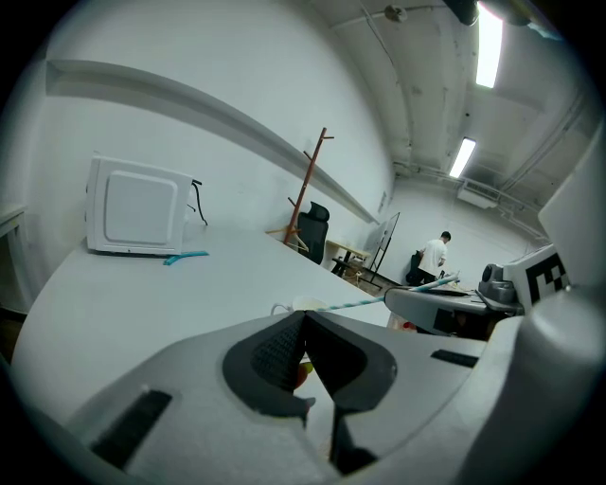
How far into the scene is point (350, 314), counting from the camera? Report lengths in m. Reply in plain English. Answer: Point (350, 314) is at a depth of 0.412 m.
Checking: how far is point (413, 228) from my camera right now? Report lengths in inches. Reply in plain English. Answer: The camera is separated from point (413, 228) by 131.5 in.
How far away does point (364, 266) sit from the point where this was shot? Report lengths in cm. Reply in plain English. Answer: The z-distance from the camera to point (364, 266) is 398.0 cm.
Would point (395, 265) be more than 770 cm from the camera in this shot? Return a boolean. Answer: false
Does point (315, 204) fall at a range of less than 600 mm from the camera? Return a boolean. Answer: false
